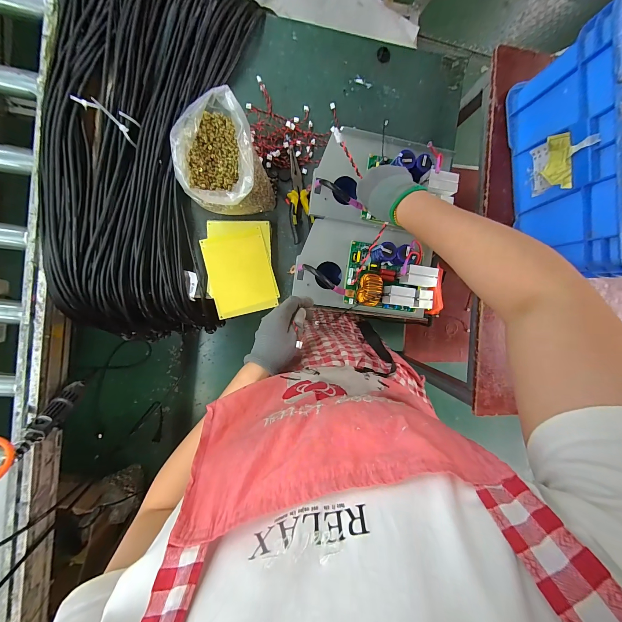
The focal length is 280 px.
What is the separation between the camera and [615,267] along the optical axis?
0.447 m

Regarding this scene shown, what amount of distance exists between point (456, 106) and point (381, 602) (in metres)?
0.855

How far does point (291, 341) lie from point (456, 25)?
6.221 ft

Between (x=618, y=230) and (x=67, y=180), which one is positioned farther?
(x=67, y=180)

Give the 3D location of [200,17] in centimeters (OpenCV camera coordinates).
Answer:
(-21.5, -57.1, 54.3)

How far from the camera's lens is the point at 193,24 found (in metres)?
0.540

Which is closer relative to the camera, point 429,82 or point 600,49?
point 600,49

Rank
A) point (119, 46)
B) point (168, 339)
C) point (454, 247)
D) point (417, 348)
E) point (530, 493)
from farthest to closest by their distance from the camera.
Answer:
point (168, 339) > point (417, 348) > point (119, 46) > point (454, 247) > point (530, 493)

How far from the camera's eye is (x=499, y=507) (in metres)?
0.155

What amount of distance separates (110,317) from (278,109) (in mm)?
570

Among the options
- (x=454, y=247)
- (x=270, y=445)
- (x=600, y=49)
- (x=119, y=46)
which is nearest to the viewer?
(x=270, y=445)

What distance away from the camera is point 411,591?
0.459ft

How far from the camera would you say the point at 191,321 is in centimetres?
63.9

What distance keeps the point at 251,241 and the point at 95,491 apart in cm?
126.7

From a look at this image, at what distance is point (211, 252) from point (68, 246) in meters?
0.252

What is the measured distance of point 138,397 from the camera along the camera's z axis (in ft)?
4.212

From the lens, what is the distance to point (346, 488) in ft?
0.607

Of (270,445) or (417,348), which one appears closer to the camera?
(270,445)

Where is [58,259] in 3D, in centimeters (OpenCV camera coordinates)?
(-47.1, -9.5, 52.1)

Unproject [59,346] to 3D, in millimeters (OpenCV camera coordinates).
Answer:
(-532, 75, 590)

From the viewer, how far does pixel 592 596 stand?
0.117m

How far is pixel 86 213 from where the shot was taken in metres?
0.522

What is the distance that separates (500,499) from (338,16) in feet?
5.147
